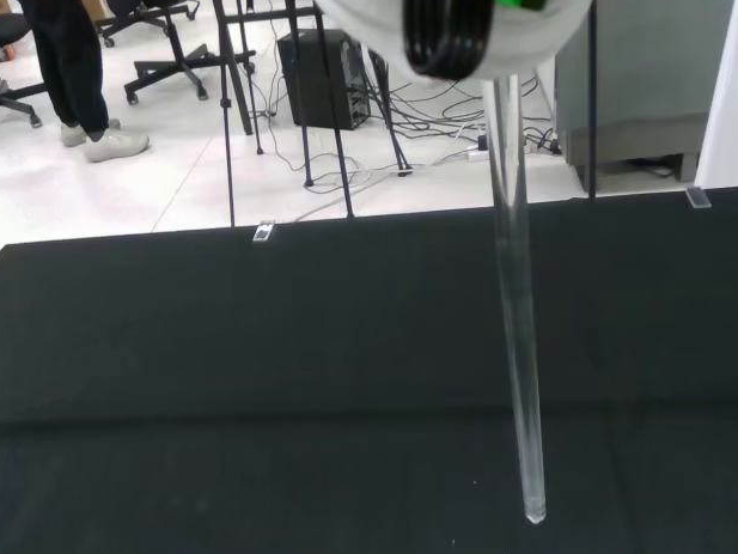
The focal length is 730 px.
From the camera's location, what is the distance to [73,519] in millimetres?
553

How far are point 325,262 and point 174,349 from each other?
0.632 ft

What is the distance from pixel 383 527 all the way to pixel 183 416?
21.4 centimetres

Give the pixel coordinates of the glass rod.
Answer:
(519, 352)

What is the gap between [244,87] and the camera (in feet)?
11.087

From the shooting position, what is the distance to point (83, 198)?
109.24 inches

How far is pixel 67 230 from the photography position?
2.578 metres

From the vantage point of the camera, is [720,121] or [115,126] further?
[115,126]

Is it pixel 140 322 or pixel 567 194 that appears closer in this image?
pixel 140 322

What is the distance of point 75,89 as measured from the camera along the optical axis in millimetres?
2820

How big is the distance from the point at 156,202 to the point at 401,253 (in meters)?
2.042

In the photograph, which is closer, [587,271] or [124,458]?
[124,458]

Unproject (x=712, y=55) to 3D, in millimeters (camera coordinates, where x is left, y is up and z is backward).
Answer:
(-932, 602, -2003)

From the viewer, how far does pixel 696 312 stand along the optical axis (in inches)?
25.99

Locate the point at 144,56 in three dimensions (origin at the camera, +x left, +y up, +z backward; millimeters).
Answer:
(1245, 1222, -4092)

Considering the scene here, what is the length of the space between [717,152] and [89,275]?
135.5cm

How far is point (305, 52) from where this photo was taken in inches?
108.62

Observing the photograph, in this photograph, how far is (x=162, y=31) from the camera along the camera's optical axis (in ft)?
14.761
